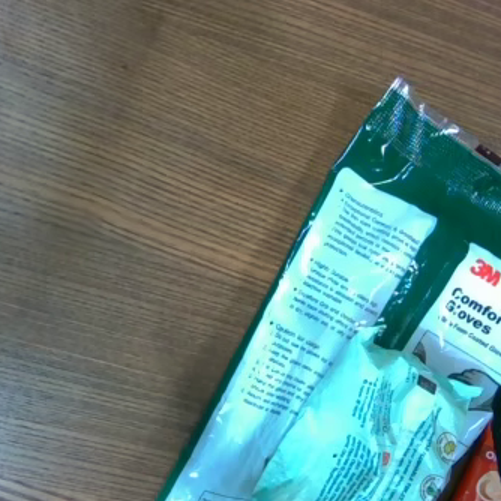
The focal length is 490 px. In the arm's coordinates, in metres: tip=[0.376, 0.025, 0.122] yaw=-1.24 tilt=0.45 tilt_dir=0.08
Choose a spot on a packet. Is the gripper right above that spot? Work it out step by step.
Packet: at (423, 210)
Going straight down, the gripper lands at: (202, 299)
Offset right in the picture ≈ 0.102 m
Offset up in the picture ≈ 0.043 m
Picture right, in the arm's axes = (cos(yaw), sin(yaw)) = (cos(-1.24), sin(-1.24)) = (0.325, -0.946)
Picture up, in the arm's axes = (-sin(yaw), cos(yaw)) = (0.946, 0.325)
Move = offset right · picture right + offset up · picture up = 0.102 · (0.325, -0.946) + 0.043 · (0.946, 0.325) = (0.074, -0.083) m
Goal = tip + move = (0.376, 0.025) + (0.074, -0.083) = (0.450, -0.058) m
Length of the move = √(0.074² + (-0.083)²) = 0.111 m
Lined up (within 0.02 m)? 0.111 ≥ 0.02, so no
